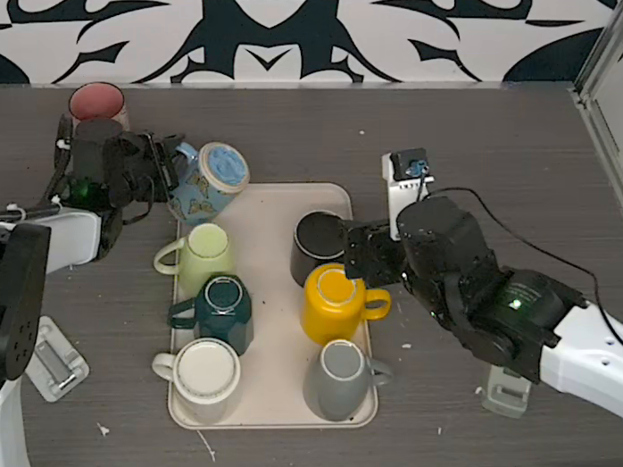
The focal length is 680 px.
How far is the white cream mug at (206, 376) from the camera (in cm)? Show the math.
Endpoints: (174, 396), (239, 357)
True size ≈ 9.0 cm
Size in pixels = sqrt((239 - 174)^2 + (396 - 357)^2) = 76 px
Distance = focal length * true size / size in pixels = 680 * 9.0 / 76 = 80.5 cm
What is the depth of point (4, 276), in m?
0.546
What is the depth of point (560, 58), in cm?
122.9
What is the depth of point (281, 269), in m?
0.997
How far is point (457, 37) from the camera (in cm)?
121.1
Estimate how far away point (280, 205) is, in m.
1.062
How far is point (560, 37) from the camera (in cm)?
119.7
